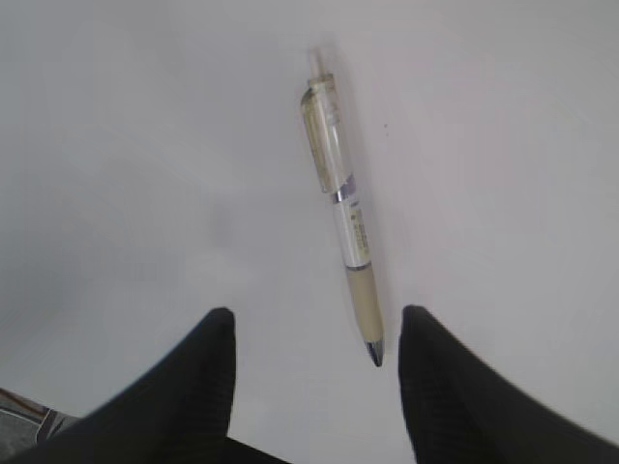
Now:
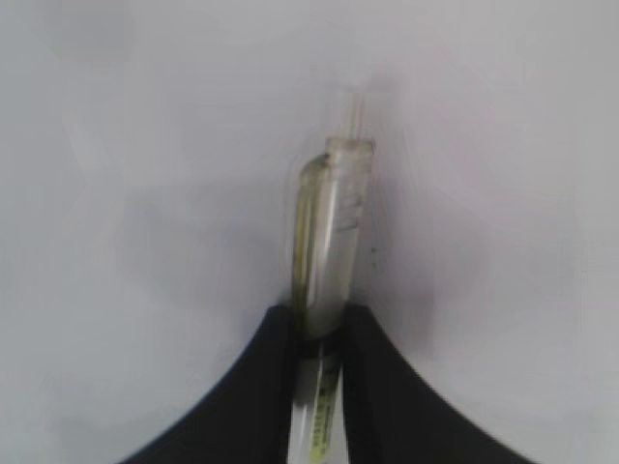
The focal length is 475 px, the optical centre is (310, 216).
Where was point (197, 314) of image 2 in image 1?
[283, 185]
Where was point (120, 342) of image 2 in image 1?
[241, 208]
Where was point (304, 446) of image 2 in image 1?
[354, 248]
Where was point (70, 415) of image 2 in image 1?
[216, 257]
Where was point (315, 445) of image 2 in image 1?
[360, 248]
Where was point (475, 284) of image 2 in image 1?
[438, 144]
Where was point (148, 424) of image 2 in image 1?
[262, 257]
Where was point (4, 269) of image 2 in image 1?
[173, 172]
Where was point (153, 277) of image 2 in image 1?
[256, 166]
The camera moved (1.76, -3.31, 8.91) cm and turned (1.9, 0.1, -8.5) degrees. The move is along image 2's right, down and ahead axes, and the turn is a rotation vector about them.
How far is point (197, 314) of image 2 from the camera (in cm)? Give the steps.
Same point in image 1: (283, 185)
Lens distortion: small
Corrected for the turn = (283, 185) rotated by (-1.9, -0.1, 8.5) degrees = (286, 197)
Disparity in y = 197 − 314 = -117 px
Pixels from centre = 197 − 216 = -19 px
Depth = (focal length × move down − pixels from centre × move ahead) ÷ disparity = (475 × (-3.31) − (-19) × 8.91) ÷ (-117) = (-1572.25 − (-169.29)) ÷ (-117) = -1402.96 ÷ (-117) = 12.0 cm
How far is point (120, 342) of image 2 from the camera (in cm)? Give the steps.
Same point in image 1: (241, 208)
Lens distortion: small
Corrected for the turn = (241, 208) rotated by (-1.9, -0.1, 8.5) degrees = (241, 214)
Disparity in y = 214 − 342 = -128 px
Pixels from centre = 214 − 216 = -2 px
Depth = (focal length × move down − pixels from centre × move ahead) ÷ disparity = (475 × (-3.31) − (-2) × 8.91) ÷ (-128) = (-1572.25 − (-17.82)) ÷ (-128) = -1554.43 ÷ (-128) = 12.1 cm
